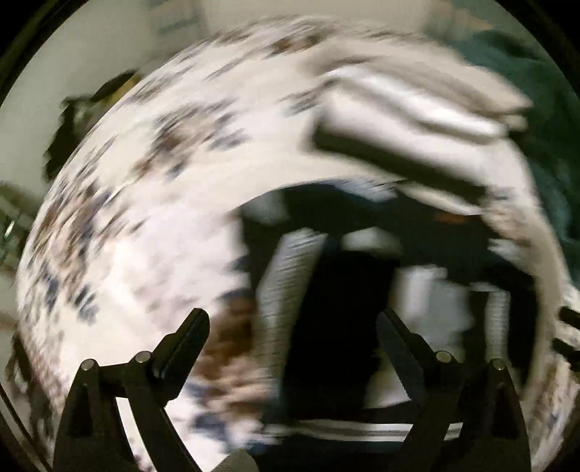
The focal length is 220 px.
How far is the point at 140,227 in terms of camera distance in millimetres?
322

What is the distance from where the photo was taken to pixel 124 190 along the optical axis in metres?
0.36

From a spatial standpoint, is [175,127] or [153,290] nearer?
[153,290]

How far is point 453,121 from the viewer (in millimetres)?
228

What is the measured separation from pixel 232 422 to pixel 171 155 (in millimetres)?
469

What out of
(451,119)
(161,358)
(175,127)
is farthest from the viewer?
(175,127)

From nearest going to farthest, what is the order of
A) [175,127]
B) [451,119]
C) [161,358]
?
[161,358] → [451,119] → [175,127]

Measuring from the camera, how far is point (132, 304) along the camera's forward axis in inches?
10.64

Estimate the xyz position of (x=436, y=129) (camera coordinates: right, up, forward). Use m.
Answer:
(0.211, 0.165, 0.241)

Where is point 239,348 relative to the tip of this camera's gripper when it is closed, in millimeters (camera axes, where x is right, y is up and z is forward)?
(-61, -87, 104)

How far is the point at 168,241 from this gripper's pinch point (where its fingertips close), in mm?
266

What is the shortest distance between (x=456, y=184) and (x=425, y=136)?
0.09 m

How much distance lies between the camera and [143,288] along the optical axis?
0.28 m

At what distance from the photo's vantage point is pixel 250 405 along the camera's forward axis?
20.4cm

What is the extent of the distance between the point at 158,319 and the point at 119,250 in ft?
0.51

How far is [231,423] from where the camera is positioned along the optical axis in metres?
0.20

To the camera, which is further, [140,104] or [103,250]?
[140,104]

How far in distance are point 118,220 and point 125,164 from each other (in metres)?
0.16

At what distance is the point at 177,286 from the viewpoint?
0.28 m

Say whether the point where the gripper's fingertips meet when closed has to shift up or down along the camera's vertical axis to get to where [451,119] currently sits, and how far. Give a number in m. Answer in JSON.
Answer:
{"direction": "up", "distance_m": 0.218}

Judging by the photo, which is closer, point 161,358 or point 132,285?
point 161,358

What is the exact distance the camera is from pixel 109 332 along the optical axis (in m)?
0.25

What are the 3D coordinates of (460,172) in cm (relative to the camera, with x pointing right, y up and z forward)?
(25.2, 10.6, 25.0)

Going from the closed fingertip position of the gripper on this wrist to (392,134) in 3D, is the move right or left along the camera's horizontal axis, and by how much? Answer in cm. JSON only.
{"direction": "right", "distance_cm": 14.0}

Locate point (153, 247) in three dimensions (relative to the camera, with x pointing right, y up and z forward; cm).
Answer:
(-21.9, -0.7, 30.7)

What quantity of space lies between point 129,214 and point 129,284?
0.451 ft

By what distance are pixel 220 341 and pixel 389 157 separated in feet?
1.09
